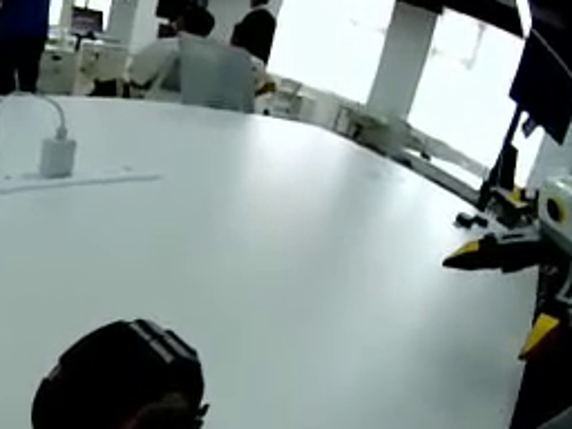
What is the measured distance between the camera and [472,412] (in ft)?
1.357

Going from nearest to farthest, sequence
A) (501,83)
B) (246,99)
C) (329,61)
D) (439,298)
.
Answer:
(439,298) → (246,99) → (501,83) → (329,61)

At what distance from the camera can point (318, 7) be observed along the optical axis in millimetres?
6160

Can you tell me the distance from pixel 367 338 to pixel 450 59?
5.702 meters

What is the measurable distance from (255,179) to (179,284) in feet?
1.518

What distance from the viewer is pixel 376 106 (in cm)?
592.4

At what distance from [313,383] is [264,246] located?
0.806ft

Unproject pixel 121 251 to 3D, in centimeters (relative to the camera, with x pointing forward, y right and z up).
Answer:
(44.3, -15.9, -3.4)

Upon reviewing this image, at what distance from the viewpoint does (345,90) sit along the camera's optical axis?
612.8 cm

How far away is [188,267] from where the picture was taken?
46.3 centimetres

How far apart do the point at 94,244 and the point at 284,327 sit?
0.657 feet

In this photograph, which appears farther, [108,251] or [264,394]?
[108,251]

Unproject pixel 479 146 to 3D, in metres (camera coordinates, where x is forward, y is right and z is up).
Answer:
(5.214, 2.278, 0.871)

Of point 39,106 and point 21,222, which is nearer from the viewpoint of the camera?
point 21,222

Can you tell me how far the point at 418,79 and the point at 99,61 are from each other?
374.5 centimetres

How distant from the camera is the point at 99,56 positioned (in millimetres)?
3600

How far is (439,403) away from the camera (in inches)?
15.96

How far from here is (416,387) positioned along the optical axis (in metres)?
0.415

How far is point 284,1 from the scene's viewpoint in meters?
6.394

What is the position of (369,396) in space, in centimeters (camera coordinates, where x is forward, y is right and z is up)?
(37.1, 7.5, -14.4)

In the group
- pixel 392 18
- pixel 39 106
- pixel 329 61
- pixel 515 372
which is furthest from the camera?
pixel 329 61

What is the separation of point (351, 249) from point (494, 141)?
16.610 ft

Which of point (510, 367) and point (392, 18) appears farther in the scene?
point (392, 18)
